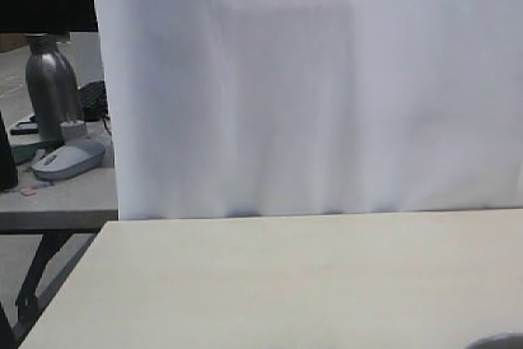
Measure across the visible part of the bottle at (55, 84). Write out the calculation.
Actual size ≈ 6.6 cm
Endpoints: (28, 90), (75, 81)
Size in pixels = sqrt((75 - 28)^2 + (90 - 81)^2) = 48 px
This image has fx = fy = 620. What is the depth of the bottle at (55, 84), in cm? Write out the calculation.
Depth = focal length * actual size / size in pixels = 620 * 6.6 / 48 = 85.2 cm
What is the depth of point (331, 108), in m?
0.626
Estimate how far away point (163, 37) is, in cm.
59.0
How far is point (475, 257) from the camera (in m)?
0.587
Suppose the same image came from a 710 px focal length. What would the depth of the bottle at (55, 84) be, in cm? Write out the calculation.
Depth = focal length * actual size / size in pixels = 710 * 6.6 / 48 = 97.6 cm
